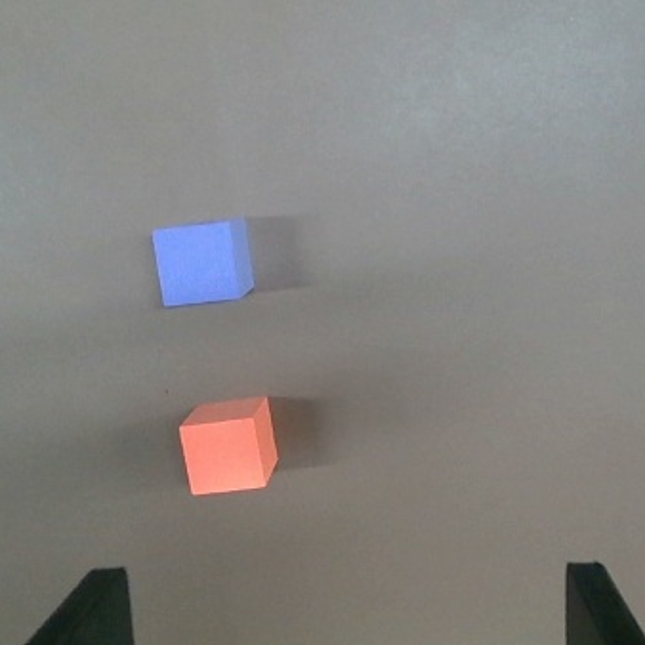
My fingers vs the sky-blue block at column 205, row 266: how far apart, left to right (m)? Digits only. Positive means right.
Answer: -0.132
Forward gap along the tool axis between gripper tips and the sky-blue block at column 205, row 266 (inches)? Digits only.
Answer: 16.1
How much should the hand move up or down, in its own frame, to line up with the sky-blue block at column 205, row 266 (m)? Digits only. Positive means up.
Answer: 0.045
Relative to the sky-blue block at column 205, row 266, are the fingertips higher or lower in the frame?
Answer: lower
